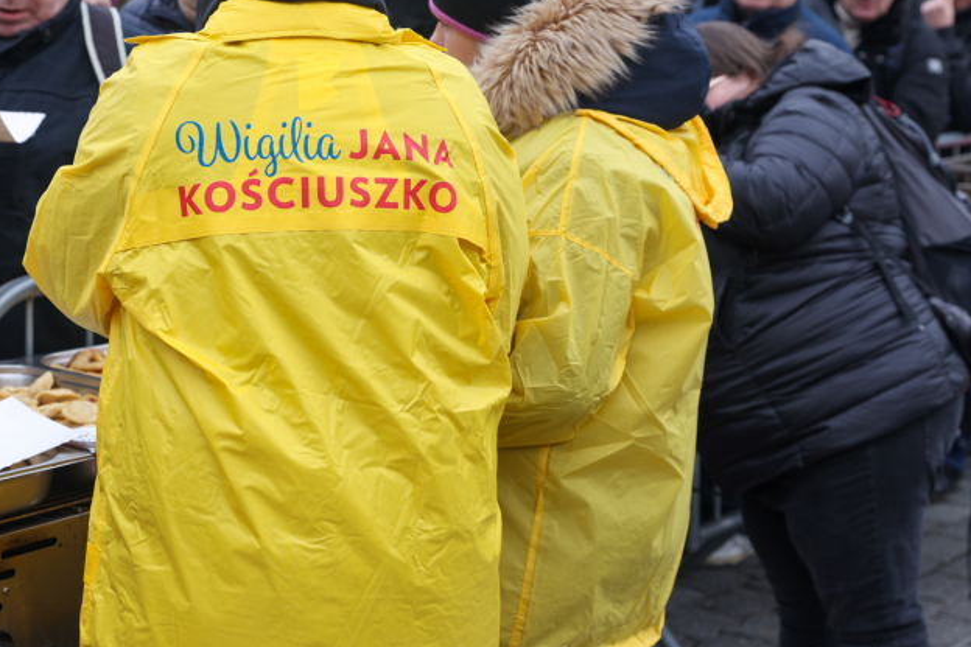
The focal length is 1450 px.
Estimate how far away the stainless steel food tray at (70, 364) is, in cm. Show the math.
Opposite edges: (40, 361), (104, 361)
Real size: about 14.4 cm
Size in the image = 104 - 40 = 64 px
Depth = focal length * real size / size in the image = 1450 * 14.4 / 64 = 326.2 cm
